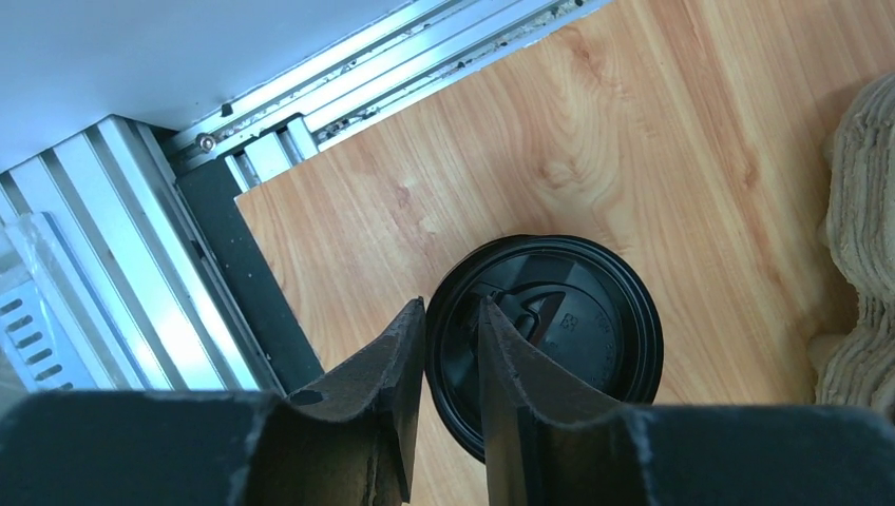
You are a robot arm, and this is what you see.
distance gripper fingertips→the round black plastic lid seen at 570,327? (in centimetres) Reply in plain English.
Answer: About 4.7 cm.
